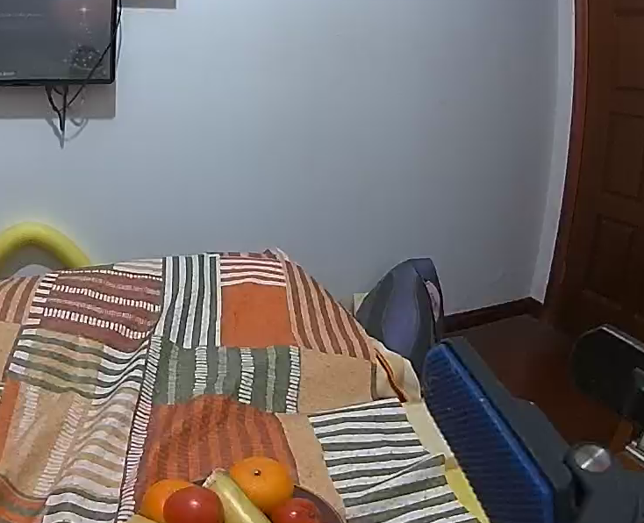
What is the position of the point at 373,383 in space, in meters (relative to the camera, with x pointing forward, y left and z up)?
(0.807, -0.082, -0.184)

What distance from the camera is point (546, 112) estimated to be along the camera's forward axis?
2.187 meters

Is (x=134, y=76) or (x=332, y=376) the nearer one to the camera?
(x=332, y=376)

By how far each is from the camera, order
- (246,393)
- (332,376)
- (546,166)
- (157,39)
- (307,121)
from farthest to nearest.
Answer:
1. (546,166)
2. (307,121)
3. (157,39)
4. (332,376)
5. (246,393)

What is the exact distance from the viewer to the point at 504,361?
208.3cm

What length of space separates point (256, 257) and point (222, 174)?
649 mm

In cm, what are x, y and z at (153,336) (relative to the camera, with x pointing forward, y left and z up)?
(73.3, 23.4, -11.0)

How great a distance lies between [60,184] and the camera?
138.8 cm

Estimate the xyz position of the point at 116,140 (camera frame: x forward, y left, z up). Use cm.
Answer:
(142.2, 58.0, 34.0)

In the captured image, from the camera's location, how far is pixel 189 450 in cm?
56.7

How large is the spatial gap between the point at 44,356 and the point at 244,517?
1.270 ft

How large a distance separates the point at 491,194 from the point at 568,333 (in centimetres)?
76.5

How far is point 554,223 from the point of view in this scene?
7.572ft

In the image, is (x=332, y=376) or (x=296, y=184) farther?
(x=296, y=184)

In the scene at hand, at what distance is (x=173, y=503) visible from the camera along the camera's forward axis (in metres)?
0.391

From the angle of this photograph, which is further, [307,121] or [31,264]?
[307,121]

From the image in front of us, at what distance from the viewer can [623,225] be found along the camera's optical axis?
1.983m

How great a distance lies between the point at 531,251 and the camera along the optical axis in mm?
2397

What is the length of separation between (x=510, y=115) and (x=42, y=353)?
77.85 inches

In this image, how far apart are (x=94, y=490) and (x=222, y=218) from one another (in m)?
1.236

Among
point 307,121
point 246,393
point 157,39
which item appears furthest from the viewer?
point 307,121

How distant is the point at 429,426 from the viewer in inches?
26.18

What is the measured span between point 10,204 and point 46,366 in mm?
927
